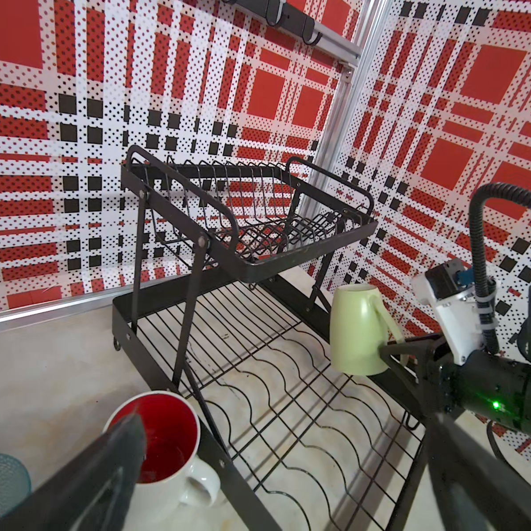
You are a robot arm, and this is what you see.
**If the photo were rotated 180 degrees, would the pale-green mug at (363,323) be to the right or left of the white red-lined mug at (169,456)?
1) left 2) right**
1

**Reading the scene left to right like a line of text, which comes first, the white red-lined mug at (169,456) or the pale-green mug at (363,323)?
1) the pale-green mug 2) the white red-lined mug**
2

